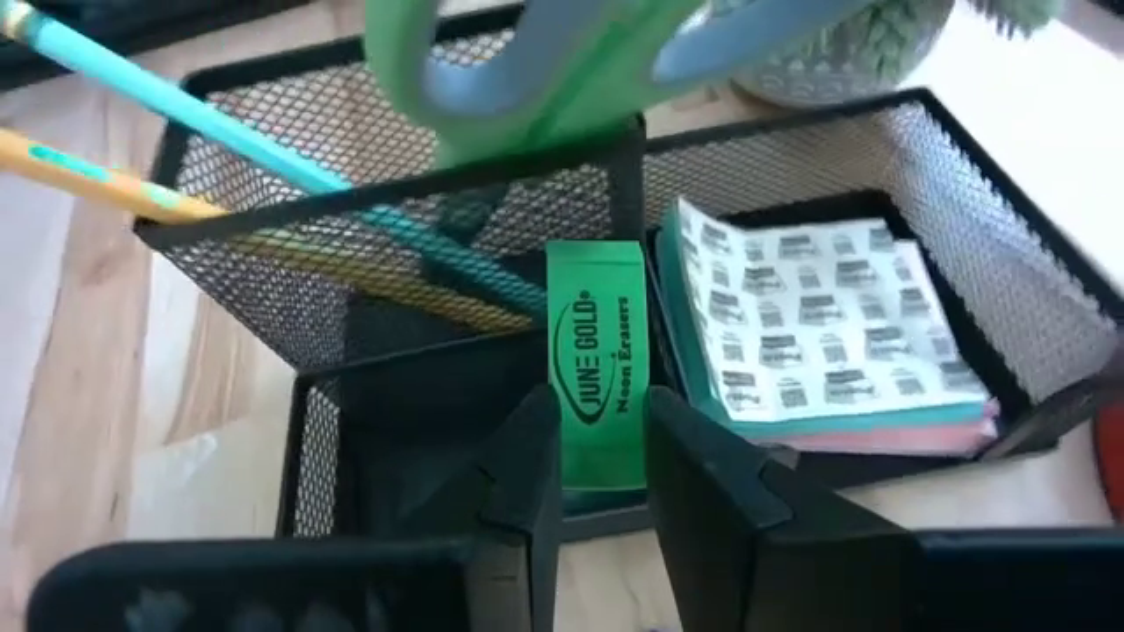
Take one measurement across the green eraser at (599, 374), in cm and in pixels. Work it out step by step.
True size ~ 1.8 cm
Opposite edges: (550, 376), (648, 373)
Size in the image = sqrt((648 - 550)**2 + (376 - 373)**2) = 98 px
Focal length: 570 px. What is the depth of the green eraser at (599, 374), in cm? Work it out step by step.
Depth = focal length * true size / size in the image = 570 * 1.8 / 98 = 10.5 cm
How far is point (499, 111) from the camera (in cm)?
9.7
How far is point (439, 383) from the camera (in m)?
0.178
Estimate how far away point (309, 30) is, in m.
0.336
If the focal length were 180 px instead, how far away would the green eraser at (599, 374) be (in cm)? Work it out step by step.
Depth = focal length * true size / size in the image = 180 * 1.8 / 98 = 3.3 cm
